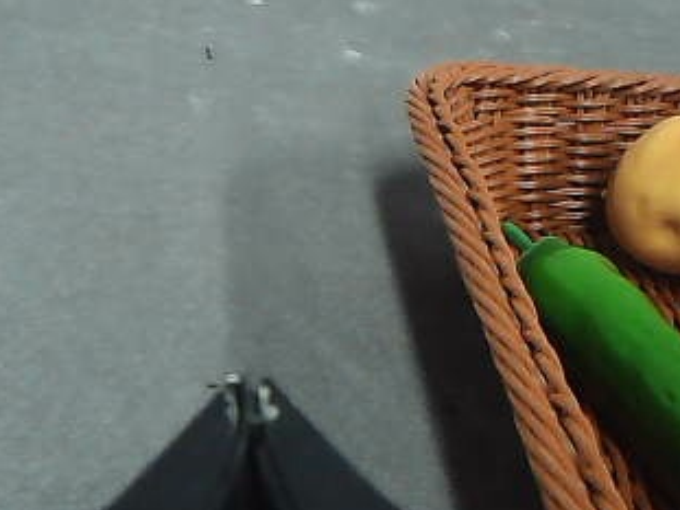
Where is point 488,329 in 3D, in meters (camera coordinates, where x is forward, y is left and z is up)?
(0.250, -0.036, -0.018)

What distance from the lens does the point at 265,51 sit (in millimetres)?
508

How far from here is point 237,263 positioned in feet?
1.156

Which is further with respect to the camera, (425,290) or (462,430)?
(425,290)

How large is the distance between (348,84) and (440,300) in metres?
0.172

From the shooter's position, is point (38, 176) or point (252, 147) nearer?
point (38, 176)

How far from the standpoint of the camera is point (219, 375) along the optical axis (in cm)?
30.4

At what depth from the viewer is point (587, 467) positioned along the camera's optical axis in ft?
0.701

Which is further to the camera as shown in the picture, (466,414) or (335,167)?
(335,167)

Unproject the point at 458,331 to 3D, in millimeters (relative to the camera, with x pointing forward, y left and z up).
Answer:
(339, -39, -26)

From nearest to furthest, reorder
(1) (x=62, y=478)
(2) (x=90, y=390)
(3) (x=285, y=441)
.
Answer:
1. (3) (x=285, y=441)
2. (1) (x=62, y=478)
3. (2) (x=90, y=390)

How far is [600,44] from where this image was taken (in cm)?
57.6

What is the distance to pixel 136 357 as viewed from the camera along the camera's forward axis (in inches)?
11.98

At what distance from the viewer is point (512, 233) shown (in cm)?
33.1

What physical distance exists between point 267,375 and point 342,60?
9.70 inches

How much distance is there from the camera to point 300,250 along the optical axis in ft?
1.196

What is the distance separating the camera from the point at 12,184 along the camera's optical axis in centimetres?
37.2

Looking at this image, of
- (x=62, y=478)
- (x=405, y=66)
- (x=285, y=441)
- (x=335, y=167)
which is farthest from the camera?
(x=405, y=66)

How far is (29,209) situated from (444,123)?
0.155 m

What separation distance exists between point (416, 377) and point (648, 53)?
13.07 inches

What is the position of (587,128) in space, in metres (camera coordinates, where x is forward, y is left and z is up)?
(0.383, -0.093, 0.048)

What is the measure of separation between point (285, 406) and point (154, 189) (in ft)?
0.903

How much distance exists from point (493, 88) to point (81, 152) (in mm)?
166
